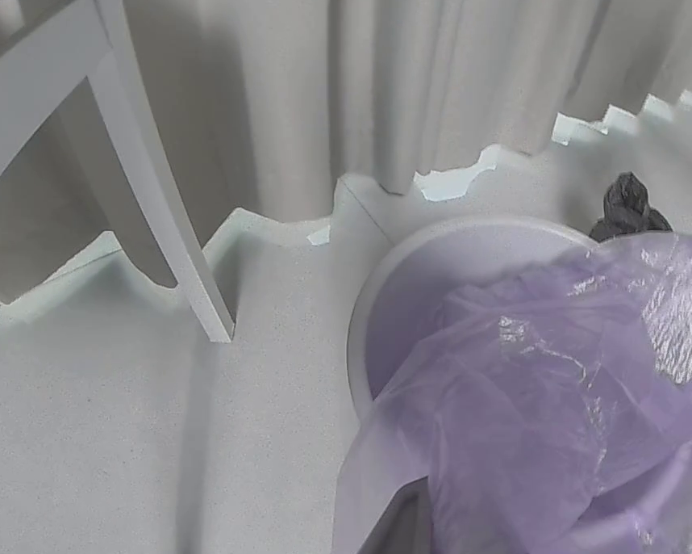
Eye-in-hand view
1. What is the distance between the camera and point (253, 283) in cm? Round it. Tell me briefly.
Point (253, 283) sits about 57 centimeters away.
2. How far from the camera would you say point (126, 273) is in cm? Round it. Tell me briefly.
Depth: 58 centimeters.
3. camera to point (192, 525) distance pls
(Unit: cm) Round it. Tell me briefly.
Looks like 39 centimeters.
4. How far away from the viewer does point (186, 476) sit in cm? Round it. Tell me briefly.
Point (186, 476) sits about 42 centimeters away.
